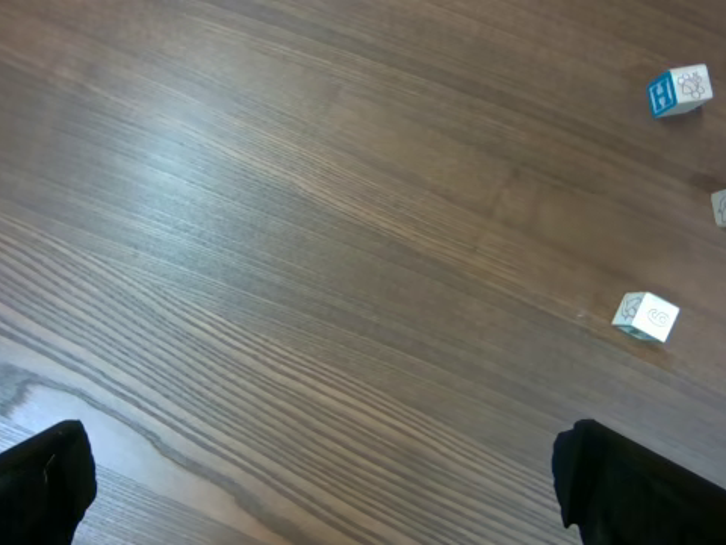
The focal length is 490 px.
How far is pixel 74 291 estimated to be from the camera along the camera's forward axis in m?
0.395

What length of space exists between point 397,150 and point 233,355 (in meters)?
0.222

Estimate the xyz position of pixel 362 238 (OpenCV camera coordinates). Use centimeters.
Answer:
(-0.1, -2.9, 41.8)

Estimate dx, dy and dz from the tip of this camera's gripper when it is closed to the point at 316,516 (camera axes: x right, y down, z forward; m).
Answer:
(-0.031, 0.164, 0.299)

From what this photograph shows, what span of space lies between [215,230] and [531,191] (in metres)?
0.273

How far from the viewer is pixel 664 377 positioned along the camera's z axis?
426mm

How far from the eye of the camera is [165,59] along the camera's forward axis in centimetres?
41.8

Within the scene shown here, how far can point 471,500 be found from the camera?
0.405m

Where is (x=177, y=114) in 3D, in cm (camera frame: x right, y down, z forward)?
(-16.1, -13.7, 41.5)

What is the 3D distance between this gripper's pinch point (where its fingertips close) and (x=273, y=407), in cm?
32.1

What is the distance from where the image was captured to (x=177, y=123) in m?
0.414

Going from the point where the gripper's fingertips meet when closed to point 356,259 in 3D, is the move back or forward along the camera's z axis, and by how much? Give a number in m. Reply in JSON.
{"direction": "forward", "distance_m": 0.321}

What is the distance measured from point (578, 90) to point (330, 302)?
288 mm

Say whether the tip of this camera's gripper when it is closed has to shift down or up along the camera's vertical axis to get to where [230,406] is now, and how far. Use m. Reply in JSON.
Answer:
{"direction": "down", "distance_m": 0.076}

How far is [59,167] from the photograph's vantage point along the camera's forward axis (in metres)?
0.403

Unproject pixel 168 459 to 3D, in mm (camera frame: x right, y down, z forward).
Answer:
(-159, 152, 389)

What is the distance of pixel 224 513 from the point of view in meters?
0.388

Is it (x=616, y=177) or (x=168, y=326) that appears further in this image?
(x=616, y=177)

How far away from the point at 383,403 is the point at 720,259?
1.038 feet

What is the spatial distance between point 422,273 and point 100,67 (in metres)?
0.333

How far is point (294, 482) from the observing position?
0.395 m

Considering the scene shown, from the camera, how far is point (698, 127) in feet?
1.473

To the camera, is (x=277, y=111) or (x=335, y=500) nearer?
(x=335, y=500)

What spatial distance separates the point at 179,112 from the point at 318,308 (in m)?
0.207

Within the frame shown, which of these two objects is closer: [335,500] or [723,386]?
[335,500]
